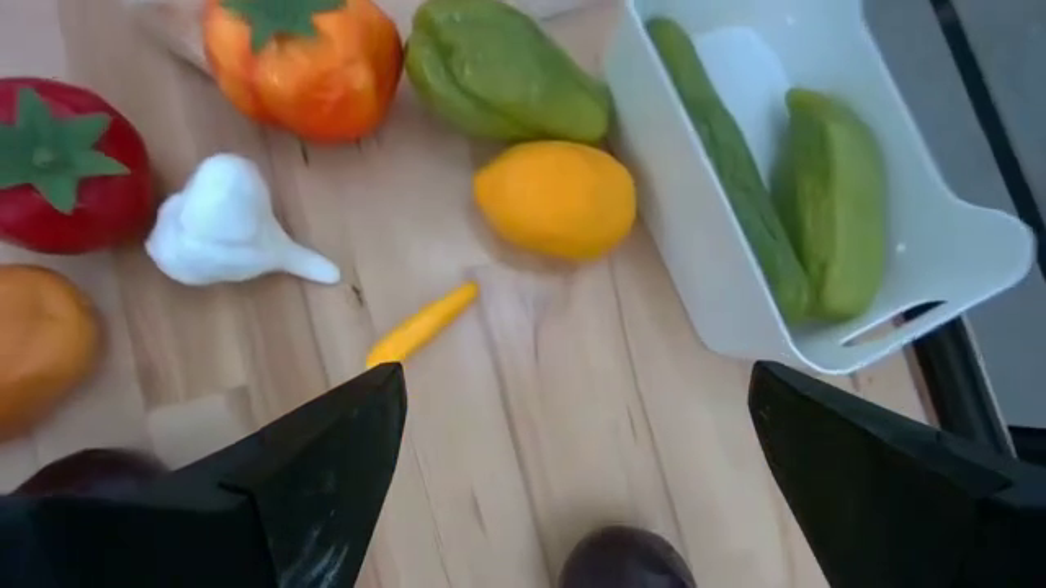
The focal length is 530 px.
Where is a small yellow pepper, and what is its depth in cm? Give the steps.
Position in the image: (420, 324)
Edge pixels: (367, 368), (478, 285)
Apparent size = sqrt((478 - 367)^2 + (368 - 285)^2) = 139 px
Physical size ≈ 6.6 cm
Depth = focal length * physical size / apparent size = 530 * 6.6 / 139 = 25.2 cm
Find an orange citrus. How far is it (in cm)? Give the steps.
Position in the image: (556, 196)
Edge pixels: (474, 200), (636, 200)
Apparent size = 636 - 474 = 162 px
Physical size ≈ 7.6 cm
Depth = focal length * physical size / apparent size = 530 * 7.6 / 162 = 24.9 cm
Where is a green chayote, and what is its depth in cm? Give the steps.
Position in the image: (499, 74)
Edge pixels: (405, 68), (588, 74)
Apparent size = sqrt((588 - 405)^2 + (74 - 68)^2) = 183 px
Physical size ≈ 8.5 cm
Depth = focal length * physical size / apparent size = 530 * 8.5 / 183 = 24.6 cm
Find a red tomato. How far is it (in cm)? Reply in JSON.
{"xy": [66, 164], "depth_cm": 19.3}
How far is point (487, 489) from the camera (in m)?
0.26
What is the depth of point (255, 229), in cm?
21.9
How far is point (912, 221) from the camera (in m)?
0.27
